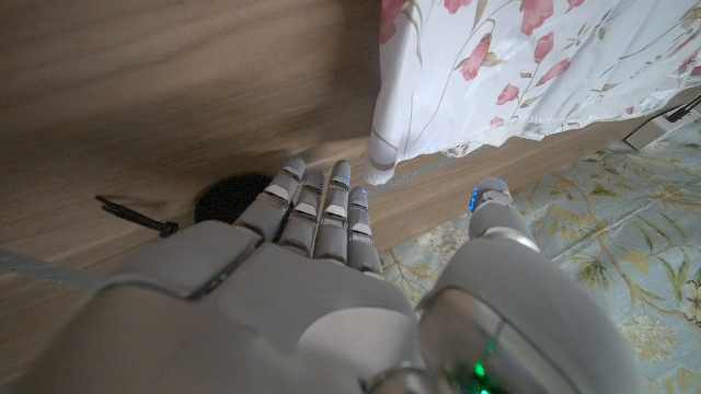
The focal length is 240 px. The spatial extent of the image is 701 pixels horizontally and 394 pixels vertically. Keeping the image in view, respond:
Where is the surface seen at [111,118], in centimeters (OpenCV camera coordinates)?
(-13.2, -4.4, 13.2)

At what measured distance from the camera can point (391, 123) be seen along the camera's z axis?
0.468 feet

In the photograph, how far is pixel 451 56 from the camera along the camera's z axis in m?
0.15

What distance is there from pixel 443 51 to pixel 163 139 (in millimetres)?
176

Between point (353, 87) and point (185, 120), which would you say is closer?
point (185, 120)

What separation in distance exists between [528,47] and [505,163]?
11.77 inches

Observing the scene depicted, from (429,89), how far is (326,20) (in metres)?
0.07

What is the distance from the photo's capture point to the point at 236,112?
158 mm

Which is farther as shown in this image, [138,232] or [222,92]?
[138,232]

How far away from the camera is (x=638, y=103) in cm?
30.9

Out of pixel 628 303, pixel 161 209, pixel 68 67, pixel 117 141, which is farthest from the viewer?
pixel 628 303

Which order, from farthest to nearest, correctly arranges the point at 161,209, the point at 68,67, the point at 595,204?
the point at 595,204
the point at 161,209
the point at 68,67

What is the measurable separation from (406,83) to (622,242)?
637 mm

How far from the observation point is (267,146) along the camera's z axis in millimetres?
188

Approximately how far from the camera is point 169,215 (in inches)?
7.91

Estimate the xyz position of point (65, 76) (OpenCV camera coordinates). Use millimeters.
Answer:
(-133, -55, 112)

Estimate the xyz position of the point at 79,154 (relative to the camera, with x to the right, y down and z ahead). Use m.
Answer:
(-0.157, -0.027, 0.139)

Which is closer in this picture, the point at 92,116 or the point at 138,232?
the point at 92,116

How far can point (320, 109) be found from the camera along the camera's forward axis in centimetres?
18.3

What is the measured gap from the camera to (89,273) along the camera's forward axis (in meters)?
0.21

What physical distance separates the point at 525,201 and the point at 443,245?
223 millimetres

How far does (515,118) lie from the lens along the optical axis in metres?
0.22

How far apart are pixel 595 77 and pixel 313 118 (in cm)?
25.5
